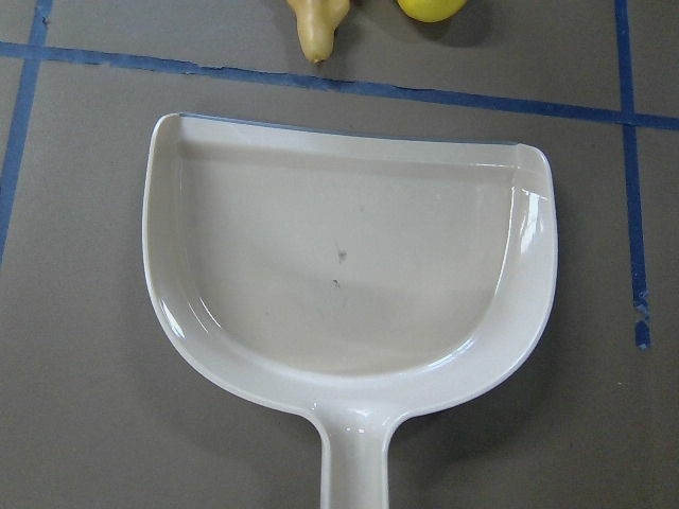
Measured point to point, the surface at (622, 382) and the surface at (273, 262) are 8.9 inches apart.
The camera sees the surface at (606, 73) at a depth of 13.5 inches.
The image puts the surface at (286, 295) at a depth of 11.5 inches.
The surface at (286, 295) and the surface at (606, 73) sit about 10.6 inches from each other.
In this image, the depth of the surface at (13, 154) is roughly 11.5 inches.
